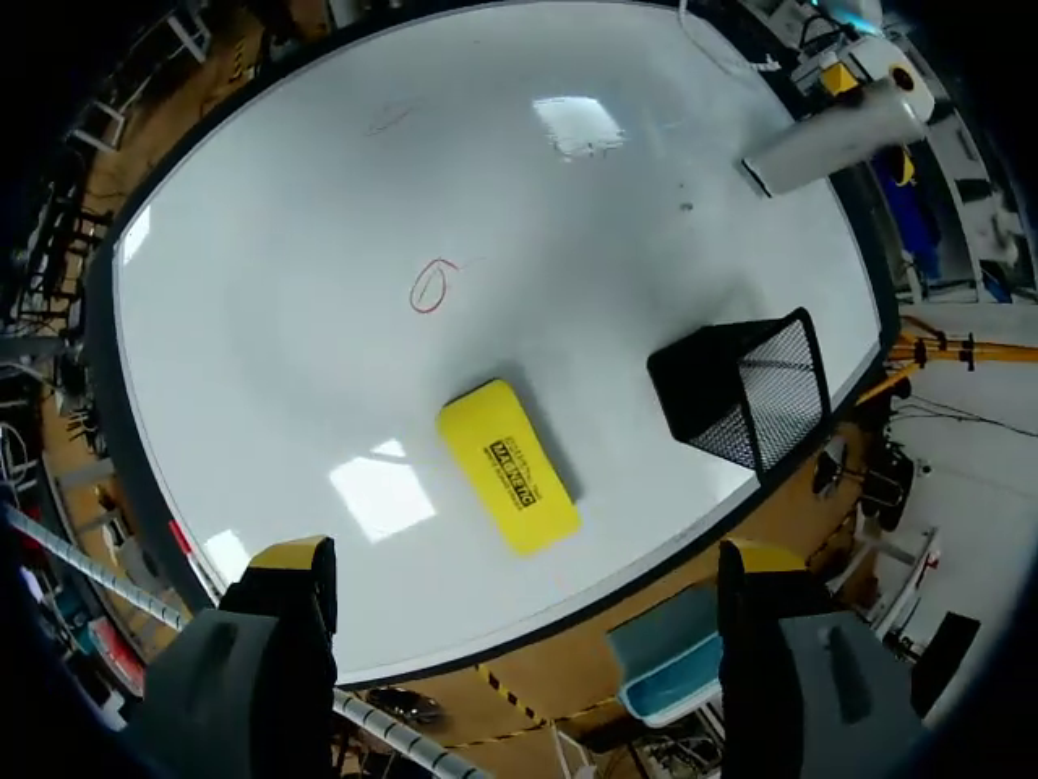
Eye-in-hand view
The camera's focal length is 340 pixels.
farther of the basket and the yellow eraser near (484, 426): the yellow eraser
the yellow eraser near (484, 426) to the basket near (740, 388) straight line: 14 cm
true width of the yellow eraser near (484, 426): 5 cm
